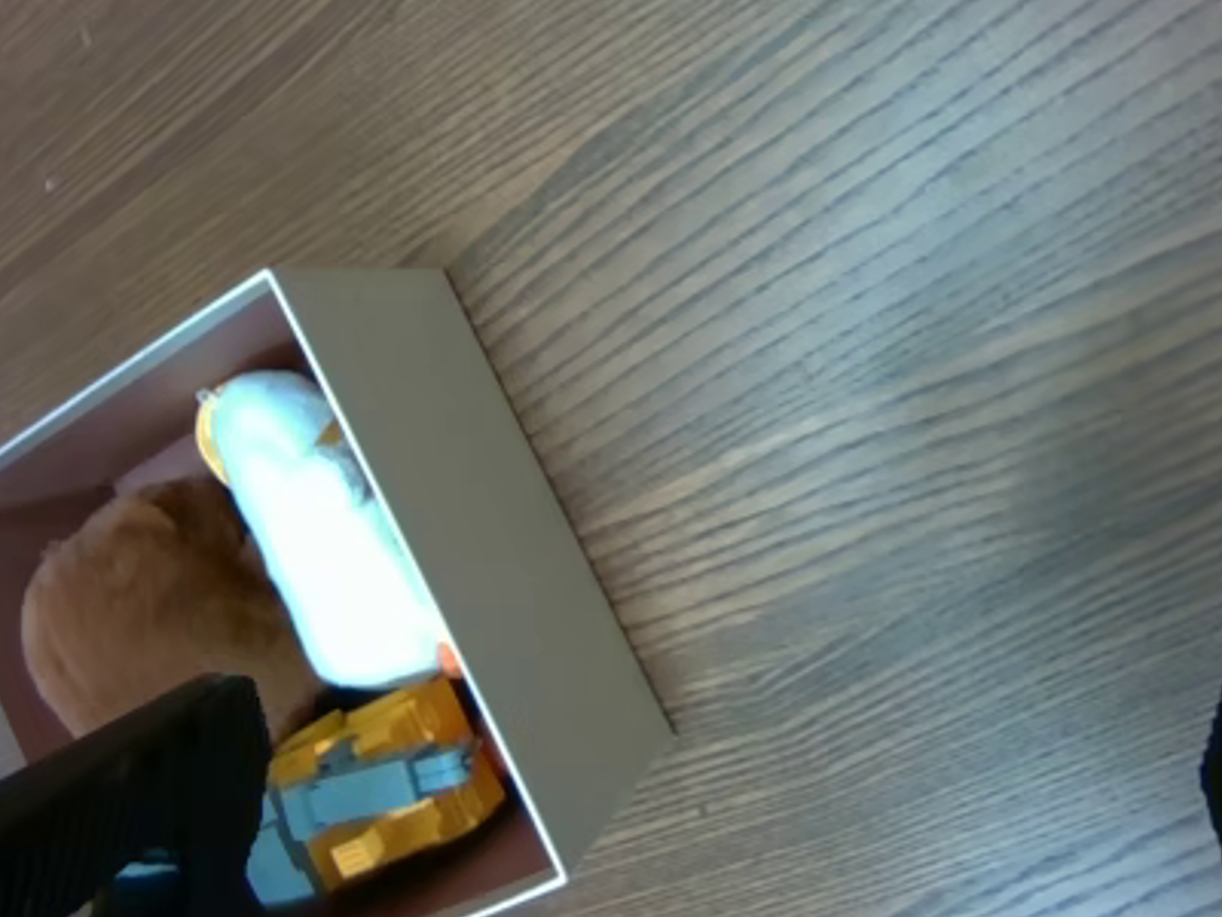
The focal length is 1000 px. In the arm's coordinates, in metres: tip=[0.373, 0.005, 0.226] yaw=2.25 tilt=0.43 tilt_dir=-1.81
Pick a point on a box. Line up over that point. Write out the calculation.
Box: pixel (352, 325)
Spot straight below the gripper: (917, 413)
Error right in the picture ≈ -0.167 m
Error up in the picture ≈ 0.028 m
Picture right, in the arm's axes = (cos(yaw), sin(yaw)) = (cos(2.25), sin(2.25)) = (-0.628, 0.778)
Picture up, in the arm's axes = (-sin(yaw), cos(yaw)) = (-0.778, -0.628)
Move = error right × picture right + error up × picture up = -0.167 × (-0.628, 0.778) + 0.028 × (-0.778, -0.628) = (0.083, -0.148) m
Target = tip + move = (0.373, 0.005) + (0.083, -0.148) = (0.456, -0.143) m
Length of the move = √(0.083² + (-0.148)²) = 0.170 m
Lined up to begin with (within 0.02 m)? 0.170 ≥ 0.02, so no
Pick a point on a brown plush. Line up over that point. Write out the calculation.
Brown plush: pixel (157, 612)
Spot straight below the gripper: (917, 413)
Error right in the picture ≈ -0.247 m
Error up in the picture ≈ -0.072 m
Picture right, in the arm's axes = (cos(yaw), sin(yaw)) = (cos(2.25), sin(2.25)) = (-0.628, 0.778)
Picture up, in the arm's axes = (-sin(yaw), cos(yaw)) = (-0.778, -0.628)
Move = error right × picture right + error up × picture up = -0.247 × (-0.628, 0.778) + (-0.072) × (-0.778, -0.628) = (0.211, -0.147) m
Target = tip + move = (0.373, 0.005) + (0.211, -0.147) = (0.584, -0.142) m
Length of the move = √(0.211² + (-0.147)²) = 0.257 m
Lined up to begin with (within 0.02 m)? 0.257 ≥ 0.02, so no
